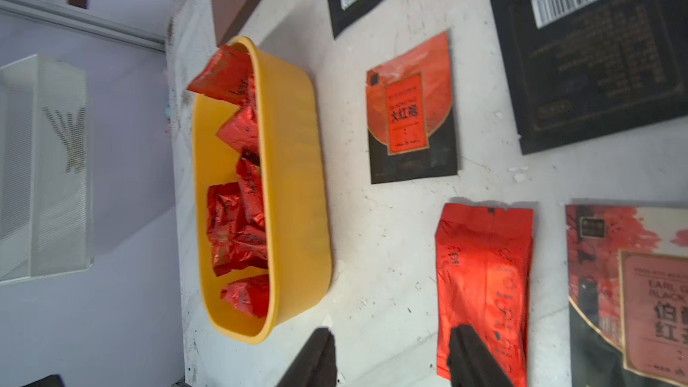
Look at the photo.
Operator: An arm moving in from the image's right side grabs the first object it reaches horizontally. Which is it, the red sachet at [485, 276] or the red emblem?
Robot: the red emblem
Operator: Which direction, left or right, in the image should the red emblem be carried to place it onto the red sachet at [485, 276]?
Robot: left
